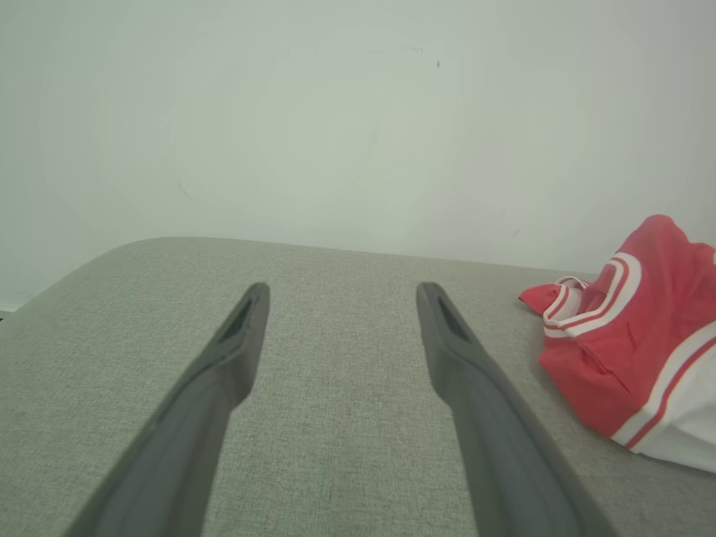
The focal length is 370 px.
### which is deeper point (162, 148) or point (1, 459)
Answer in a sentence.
Looking at point (162, 148) and point (1, 459), the one further back is point (162, 148).

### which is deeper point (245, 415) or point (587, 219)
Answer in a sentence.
Looking at point (245, 415) and point (587, 219), the one further back is point (587, 219).

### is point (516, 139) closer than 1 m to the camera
yes

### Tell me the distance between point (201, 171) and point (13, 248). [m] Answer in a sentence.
Measured point to point, point (201, 171) and point (13, 248) are 0.435 m apart.

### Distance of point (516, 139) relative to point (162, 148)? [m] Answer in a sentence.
A string stretched from point (162, 148) to point (516, 139) would measure 0.579 m.

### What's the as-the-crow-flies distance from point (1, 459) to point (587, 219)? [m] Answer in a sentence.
The Euclidean distance from point (1, 459) to point (587, 219) measures 0.782 m.

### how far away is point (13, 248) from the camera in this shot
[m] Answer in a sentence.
The image puts point (13, 248) at a depth of 0.659 m.

